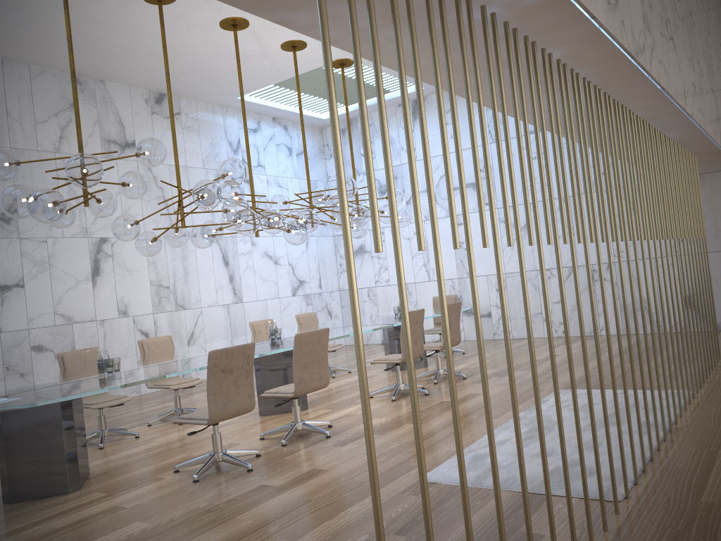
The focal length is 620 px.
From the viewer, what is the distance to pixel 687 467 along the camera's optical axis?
12.9 ft

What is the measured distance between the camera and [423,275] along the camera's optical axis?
42.4 feet

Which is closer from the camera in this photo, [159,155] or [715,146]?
[159,155]

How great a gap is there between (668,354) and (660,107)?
1.95m

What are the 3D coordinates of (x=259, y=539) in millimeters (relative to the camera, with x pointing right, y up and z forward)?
(-575, -1528, 3553)

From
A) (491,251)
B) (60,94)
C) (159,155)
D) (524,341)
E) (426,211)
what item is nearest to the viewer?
(159,155)

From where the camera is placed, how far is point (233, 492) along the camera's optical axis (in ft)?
14.6

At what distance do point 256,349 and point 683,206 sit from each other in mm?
4535

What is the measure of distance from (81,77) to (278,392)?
21.5 ft

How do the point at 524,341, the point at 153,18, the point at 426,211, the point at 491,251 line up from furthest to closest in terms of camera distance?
the point at 426,211 > the point at 491,251 > the point at 524,341 > the point at 153,18

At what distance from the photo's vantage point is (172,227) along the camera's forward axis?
21.2 ft

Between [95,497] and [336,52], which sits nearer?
[95,497]

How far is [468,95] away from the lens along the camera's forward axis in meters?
2.33

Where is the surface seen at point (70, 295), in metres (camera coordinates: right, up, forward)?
(-4.20, -0.36, 9.05)

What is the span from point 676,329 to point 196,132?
8.74m

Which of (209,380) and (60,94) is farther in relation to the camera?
(60,94)

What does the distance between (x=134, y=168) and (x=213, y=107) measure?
2.27 meters

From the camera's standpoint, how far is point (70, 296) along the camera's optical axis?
9.05 m

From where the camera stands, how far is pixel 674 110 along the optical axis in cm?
511

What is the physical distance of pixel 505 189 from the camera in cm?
252

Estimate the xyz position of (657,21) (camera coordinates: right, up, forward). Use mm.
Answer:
(2102, 1759, 4413)

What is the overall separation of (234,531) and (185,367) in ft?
6.22

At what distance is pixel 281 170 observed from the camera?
42.7 ft
